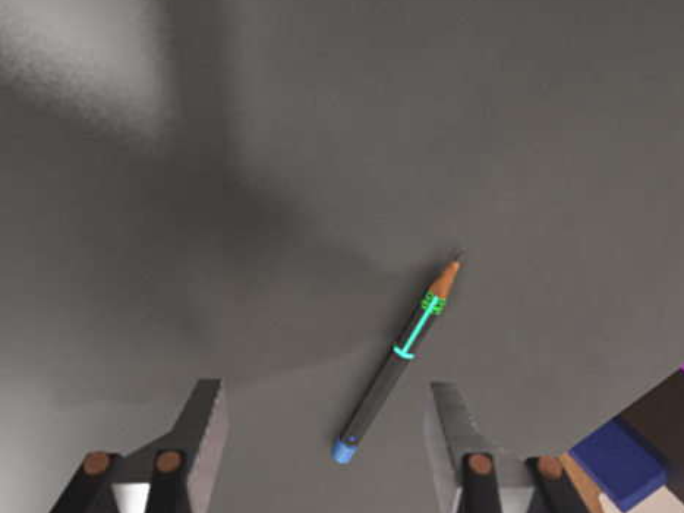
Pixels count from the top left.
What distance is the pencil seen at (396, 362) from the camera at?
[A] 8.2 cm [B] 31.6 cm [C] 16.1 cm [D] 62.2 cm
C
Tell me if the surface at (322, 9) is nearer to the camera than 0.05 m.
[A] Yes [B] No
B
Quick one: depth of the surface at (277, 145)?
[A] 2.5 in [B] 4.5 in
B
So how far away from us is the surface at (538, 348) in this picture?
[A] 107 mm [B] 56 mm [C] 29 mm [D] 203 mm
D
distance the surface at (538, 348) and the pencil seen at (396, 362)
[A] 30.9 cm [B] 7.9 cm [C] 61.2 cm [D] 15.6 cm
B
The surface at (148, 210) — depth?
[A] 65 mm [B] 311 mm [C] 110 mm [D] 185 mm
C
